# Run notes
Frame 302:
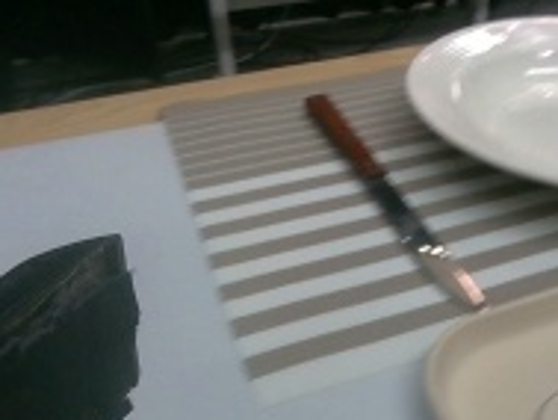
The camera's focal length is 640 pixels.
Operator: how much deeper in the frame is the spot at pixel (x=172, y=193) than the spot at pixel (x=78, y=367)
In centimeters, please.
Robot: 26.9
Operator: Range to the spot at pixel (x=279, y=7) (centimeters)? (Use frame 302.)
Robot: 218.8
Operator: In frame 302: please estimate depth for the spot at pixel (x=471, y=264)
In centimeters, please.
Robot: 27.9
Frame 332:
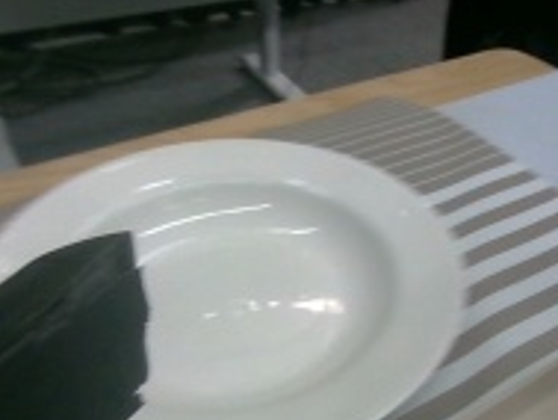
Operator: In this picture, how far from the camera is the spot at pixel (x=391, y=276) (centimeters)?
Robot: 30.2
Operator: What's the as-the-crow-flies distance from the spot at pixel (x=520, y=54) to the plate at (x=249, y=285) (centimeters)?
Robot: 43.8
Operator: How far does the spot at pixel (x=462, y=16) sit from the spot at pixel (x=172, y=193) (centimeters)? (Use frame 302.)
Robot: 209.5
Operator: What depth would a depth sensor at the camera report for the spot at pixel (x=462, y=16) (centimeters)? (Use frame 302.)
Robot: 220.8
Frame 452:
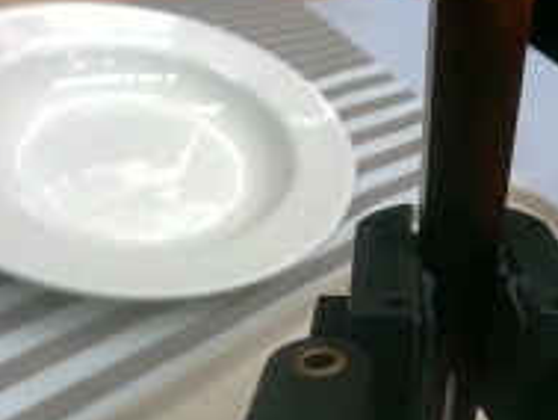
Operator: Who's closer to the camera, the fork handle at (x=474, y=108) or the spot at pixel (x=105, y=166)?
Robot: fork handle at (x=474, y=108)
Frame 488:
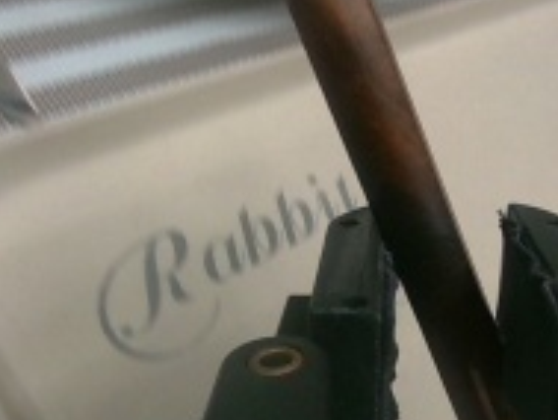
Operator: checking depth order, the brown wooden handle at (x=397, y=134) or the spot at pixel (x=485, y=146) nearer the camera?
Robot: brown wooden handle at (x=397, y=134)
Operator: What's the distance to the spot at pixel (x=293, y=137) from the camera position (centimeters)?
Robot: 21.2
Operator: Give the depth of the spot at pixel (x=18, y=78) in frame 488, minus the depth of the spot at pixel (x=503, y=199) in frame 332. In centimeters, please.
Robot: -18.4
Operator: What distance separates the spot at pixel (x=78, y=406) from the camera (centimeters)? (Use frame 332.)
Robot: 7.9
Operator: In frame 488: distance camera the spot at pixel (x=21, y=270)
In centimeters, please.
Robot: 16.6
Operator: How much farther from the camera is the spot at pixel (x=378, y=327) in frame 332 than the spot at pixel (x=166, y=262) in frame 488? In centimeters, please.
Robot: 10.2
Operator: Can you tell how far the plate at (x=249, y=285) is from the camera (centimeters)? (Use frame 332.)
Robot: 32.3
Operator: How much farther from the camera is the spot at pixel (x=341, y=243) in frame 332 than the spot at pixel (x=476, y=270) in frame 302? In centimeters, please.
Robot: 6.0
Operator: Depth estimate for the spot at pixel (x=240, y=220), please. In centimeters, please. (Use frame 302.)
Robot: 32.5
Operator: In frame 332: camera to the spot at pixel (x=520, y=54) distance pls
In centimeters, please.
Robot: 62.1
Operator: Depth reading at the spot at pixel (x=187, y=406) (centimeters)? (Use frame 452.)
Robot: 26.0
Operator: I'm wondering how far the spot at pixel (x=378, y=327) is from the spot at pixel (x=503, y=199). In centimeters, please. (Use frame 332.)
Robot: 15.7
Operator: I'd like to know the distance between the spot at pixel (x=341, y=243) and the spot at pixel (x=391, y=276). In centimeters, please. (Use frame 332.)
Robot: 4.1
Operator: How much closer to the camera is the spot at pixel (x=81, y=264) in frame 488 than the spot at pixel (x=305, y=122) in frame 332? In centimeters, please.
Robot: 33.5
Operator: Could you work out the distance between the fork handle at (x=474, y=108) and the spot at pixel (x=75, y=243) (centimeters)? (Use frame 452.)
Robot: 23.3
